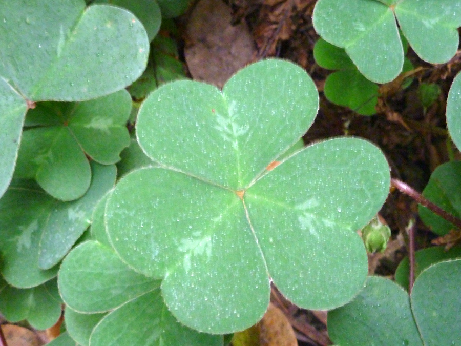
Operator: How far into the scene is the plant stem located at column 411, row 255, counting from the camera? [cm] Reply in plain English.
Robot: The plant stem located at column 411, row 255 sits 14.5 centimetres from the camera.
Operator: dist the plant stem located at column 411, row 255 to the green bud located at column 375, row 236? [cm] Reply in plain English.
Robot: Measured in 3D, the distance from the plant stem located at column 411, row 255 to the green bud located at column 375, row 236 is 1.8 centimetres.
